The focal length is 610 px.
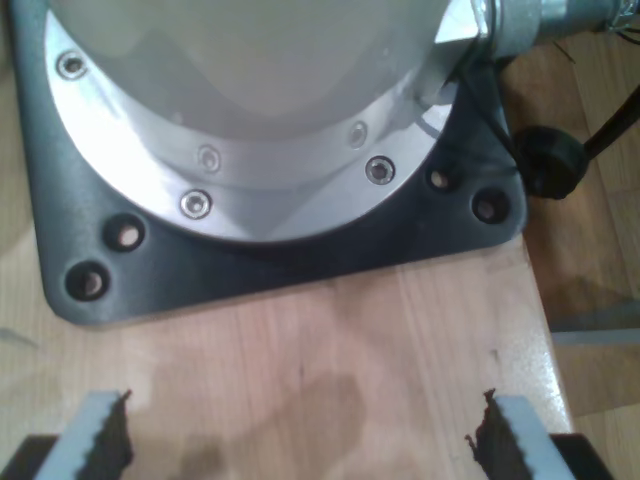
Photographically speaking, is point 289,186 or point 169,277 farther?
point 169,277

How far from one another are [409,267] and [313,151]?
0.086 metres

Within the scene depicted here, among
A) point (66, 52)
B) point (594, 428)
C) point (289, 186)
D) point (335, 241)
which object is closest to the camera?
point (66, 52)

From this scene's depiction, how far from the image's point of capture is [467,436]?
0.185 meters

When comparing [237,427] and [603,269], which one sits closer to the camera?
[237,427]

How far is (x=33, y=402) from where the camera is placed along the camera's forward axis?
17.5 cm

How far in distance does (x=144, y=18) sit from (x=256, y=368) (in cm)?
12.9

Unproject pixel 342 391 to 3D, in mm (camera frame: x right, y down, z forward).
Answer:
(6, 44, 184)

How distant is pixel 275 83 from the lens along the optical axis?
84 mm

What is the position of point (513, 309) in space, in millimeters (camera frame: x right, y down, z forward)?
(61, 20, 193)

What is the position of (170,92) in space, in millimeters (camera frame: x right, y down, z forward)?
(-22, -22, 89)

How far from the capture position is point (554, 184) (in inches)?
7.86

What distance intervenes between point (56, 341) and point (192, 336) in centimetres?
3.9

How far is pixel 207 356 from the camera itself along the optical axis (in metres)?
0.182

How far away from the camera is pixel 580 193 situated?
993 mm

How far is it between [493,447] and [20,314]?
5.34 inches

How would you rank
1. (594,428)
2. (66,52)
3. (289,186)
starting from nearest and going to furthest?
1. (66,52)
2. (289,186)
3. (594,428)

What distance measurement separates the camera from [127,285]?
0.585 feet

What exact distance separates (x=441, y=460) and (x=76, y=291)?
0.118 metres

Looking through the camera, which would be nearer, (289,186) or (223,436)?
(289,186)

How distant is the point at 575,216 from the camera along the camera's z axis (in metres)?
0.986

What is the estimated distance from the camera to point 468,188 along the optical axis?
0.195 metres

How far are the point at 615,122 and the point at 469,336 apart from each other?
0.190 metres
